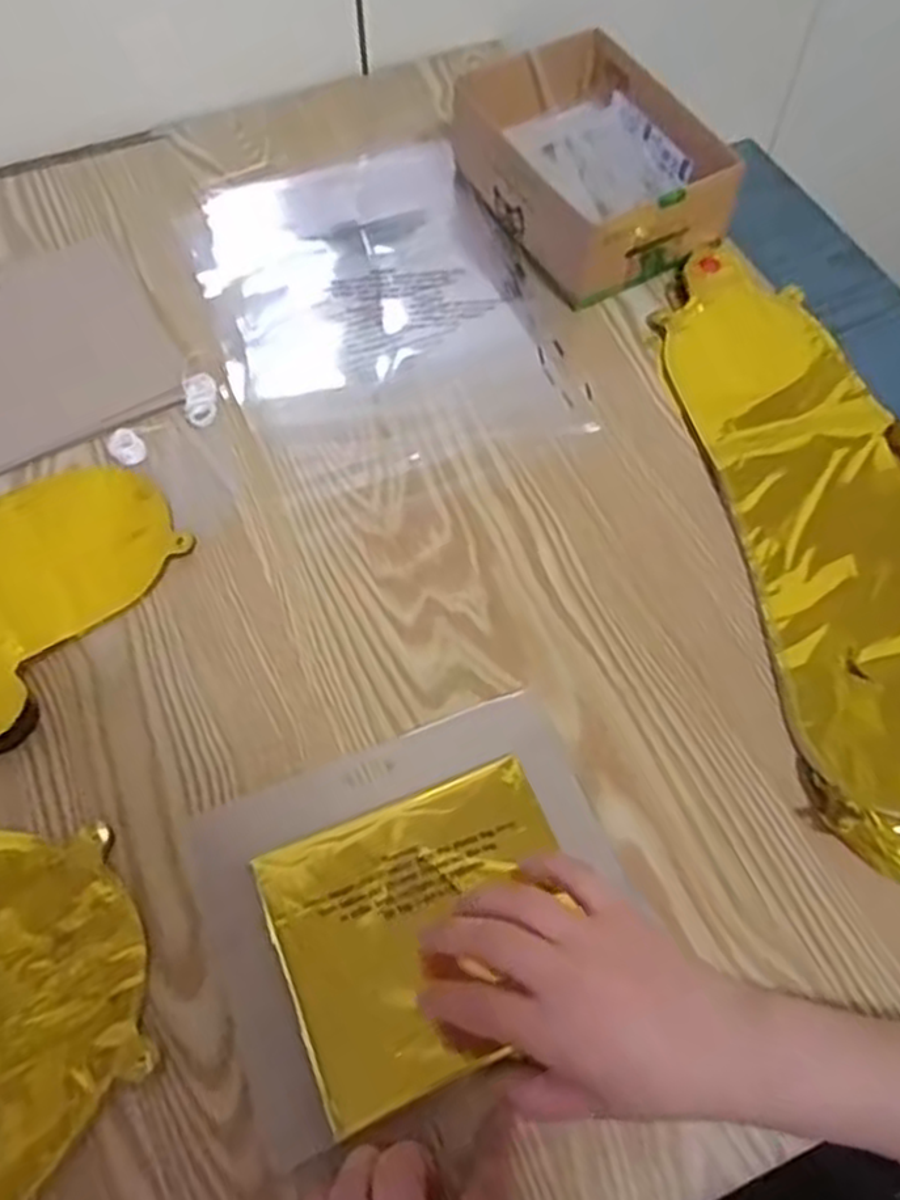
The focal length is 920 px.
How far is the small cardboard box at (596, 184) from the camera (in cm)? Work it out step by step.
Edge pixels: (495, 63), (676, 268)
Actual span ≈ 19.3 cm
Span in pixels = √((676 - 495)² + (268 - 63)²) = 273 px
Distance = focal length × actual span / span in pixels = 920 × 19.3 / 273 = 65.0 cm
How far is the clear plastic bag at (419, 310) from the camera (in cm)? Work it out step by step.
Edge pixels: (203, 295), (553, 297)
Actual span ≈ 23.8 cm
Span in pixels = √((553 - 203)² + (297 - 295)²) = 350 px
Distance = focal length × actual span / span in pixels = 920 × 23.8 / 350 = 62.6 cm
